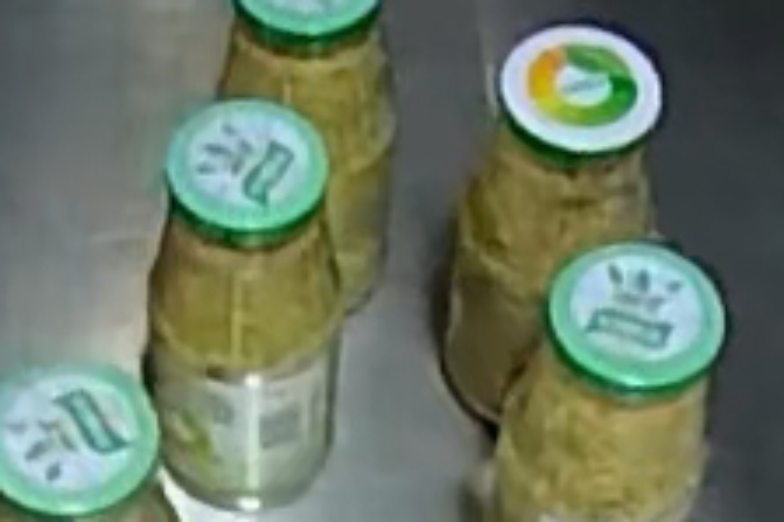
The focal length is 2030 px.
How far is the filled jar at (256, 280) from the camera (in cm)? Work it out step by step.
Edge pixels: (261, 99), (230, 510)
Physical span: about 13.5 cm
Apparent span = sqrt((261 - 230)^2 + (510 - 99)^2) = 412 px
Distance = focal length * physical span / apparent span = 2030 * 13.5 / 412 = 66.5 cm
